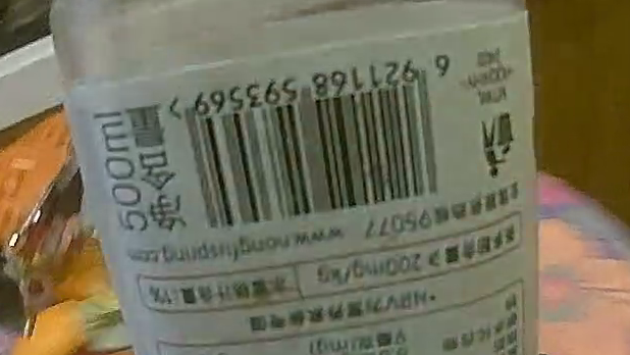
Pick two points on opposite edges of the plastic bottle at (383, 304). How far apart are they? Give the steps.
Physical size ≈ 5.8 cm
Edge pixels: (133, 346), (536, 279)
Size in pixels = sqrt((536 - 133)^2 + (346 - 279)^2) = 409 px
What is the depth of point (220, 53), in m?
0.071
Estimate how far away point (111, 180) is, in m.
0.076
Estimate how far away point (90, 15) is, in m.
0.072
